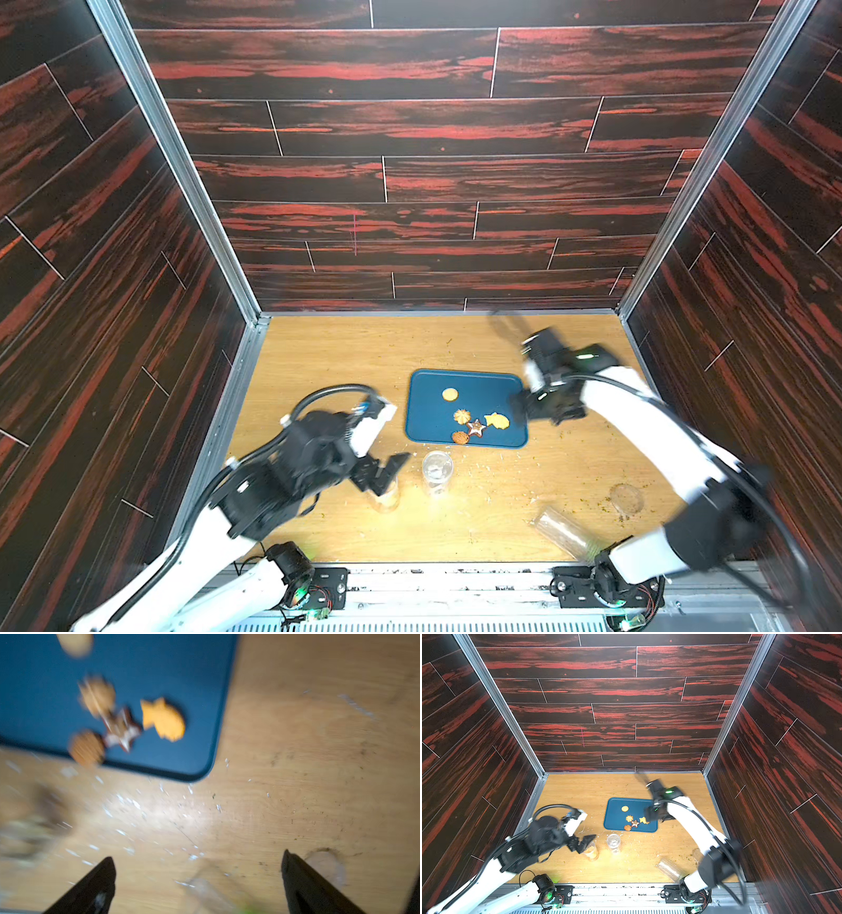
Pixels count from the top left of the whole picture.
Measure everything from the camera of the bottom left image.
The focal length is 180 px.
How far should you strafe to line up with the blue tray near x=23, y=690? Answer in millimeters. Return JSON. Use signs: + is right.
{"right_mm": -224}
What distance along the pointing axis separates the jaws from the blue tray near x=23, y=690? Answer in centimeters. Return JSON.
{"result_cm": 17.6}
